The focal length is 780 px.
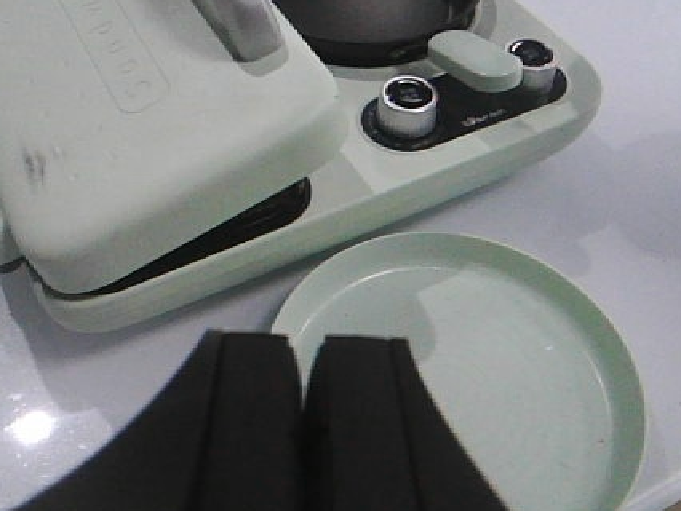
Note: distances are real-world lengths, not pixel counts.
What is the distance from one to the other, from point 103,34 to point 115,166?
0.293 feet

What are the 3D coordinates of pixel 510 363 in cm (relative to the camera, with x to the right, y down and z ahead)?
(8.8, 5.5, 41.3)

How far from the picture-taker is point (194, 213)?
35.3cm

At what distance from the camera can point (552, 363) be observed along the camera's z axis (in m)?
0.41

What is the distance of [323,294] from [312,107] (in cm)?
11.4

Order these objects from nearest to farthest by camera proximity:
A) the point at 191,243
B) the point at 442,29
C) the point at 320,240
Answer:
the point at 191,243 → the point at 320,240 → the point at 442,29

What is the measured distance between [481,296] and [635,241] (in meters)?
0.11

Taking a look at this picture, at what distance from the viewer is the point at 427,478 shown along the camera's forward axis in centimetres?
8.4

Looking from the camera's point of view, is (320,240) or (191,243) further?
(320,240)

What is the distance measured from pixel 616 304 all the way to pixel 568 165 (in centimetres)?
10.8

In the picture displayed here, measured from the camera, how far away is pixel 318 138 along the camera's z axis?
0.36 meters

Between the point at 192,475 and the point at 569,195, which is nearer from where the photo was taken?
the point at 192,475

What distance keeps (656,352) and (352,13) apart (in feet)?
0.92

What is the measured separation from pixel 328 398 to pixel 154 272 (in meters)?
0.29

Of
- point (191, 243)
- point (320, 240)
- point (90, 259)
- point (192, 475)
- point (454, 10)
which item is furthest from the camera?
point (454, 10)

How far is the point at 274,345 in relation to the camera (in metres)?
0.11

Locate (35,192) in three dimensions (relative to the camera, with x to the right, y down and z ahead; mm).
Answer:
(-137, -28, 348)

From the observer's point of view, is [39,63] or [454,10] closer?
[39,63]

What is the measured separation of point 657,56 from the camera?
1.919 feet

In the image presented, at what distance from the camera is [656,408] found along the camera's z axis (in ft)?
1.34

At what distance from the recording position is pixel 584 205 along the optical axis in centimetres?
49.3

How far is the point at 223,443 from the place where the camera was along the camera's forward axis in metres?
0.09

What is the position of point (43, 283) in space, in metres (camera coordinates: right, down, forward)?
(-0.140, 0.013, 0.366)
